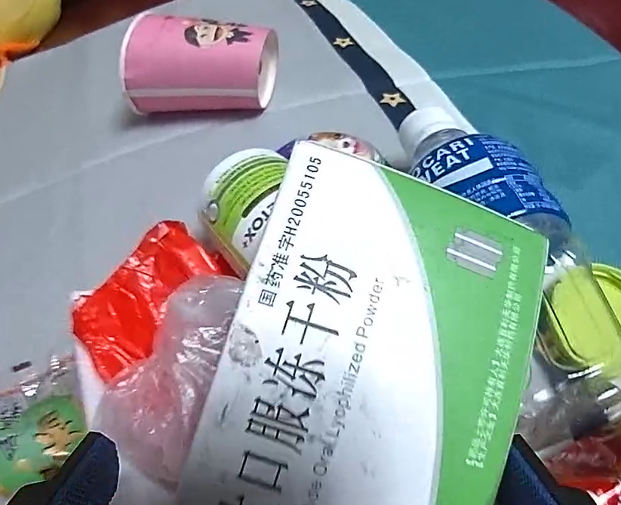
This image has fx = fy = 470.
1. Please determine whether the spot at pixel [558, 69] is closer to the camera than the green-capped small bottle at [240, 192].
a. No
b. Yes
a
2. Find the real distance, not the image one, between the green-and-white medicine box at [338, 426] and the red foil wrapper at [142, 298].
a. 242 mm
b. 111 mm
b
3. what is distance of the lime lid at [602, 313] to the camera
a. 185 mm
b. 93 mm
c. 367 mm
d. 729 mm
a
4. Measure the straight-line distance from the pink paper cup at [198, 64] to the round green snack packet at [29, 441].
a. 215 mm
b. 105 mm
a
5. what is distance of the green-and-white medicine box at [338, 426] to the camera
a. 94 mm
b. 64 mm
a
